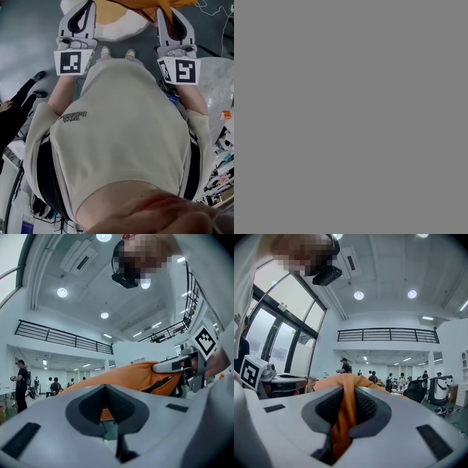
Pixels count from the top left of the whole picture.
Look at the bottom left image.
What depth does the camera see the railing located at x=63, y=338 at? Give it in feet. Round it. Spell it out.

Nine feet

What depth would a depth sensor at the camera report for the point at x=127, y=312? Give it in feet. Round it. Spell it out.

Nineteen feet

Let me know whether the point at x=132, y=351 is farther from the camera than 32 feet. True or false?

False

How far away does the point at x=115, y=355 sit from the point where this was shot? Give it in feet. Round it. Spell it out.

Seventeen feet

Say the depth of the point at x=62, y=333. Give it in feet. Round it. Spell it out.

Nine feet

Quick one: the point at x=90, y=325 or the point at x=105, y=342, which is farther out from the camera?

The point at x=105, y=342

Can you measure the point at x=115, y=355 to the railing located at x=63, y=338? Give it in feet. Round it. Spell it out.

Twelve feet

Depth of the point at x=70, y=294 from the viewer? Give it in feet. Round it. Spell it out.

Nine feet

